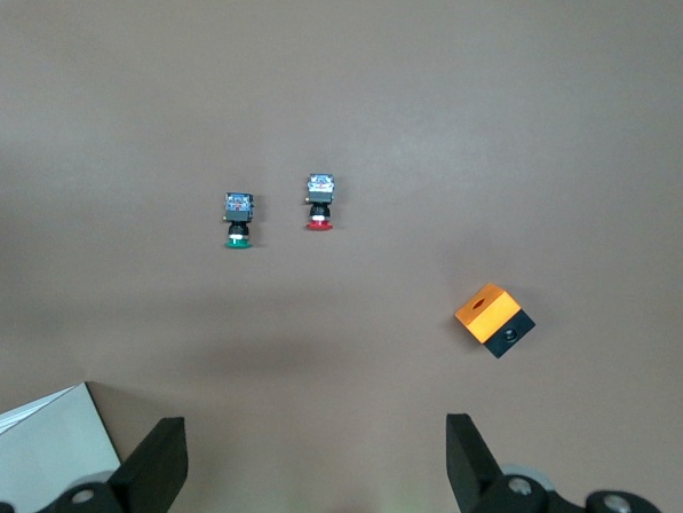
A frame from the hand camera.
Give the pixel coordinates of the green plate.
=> I don't see any green plate in this image.
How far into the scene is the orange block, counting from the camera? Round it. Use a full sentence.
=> The distance between the lens and the orange block is 60 cm.
